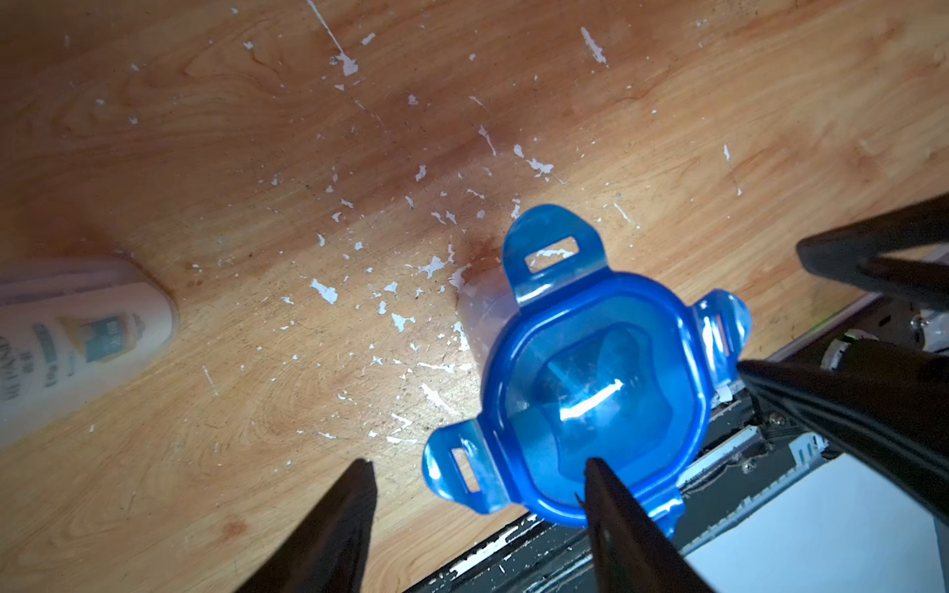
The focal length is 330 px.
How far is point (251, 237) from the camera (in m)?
0.218
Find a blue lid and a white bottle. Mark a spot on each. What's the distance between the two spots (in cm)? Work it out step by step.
Blue lid: at (624, 408), depth ≈ 11.4 cm
White bottle: at (87, 317), depth ≈ 16.3 cm
Offset across the image ≈ 24.4 cm
Depth offset = 16.3 − 11.4 = 4.9 cm
Distance = √(offset across the image² + depth offset²) = √(24.4² + 4.9²) = 24.9 cm
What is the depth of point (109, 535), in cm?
22.4
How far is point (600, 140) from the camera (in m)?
0.254
